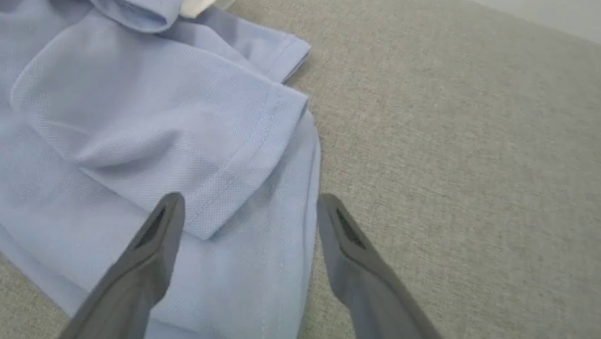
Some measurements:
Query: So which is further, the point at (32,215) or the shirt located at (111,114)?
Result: the shirt located at (111,114)
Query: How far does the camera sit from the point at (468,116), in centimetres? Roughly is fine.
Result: 23 centimetres
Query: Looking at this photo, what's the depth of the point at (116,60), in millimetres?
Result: 150 millimetres
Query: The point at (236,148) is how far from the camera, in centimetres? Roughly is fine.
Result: 15 centimetres
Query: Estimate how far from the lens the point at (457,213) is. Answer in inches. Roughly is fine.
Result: 7 inches
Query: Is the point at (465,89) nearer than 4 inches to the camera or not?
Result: no
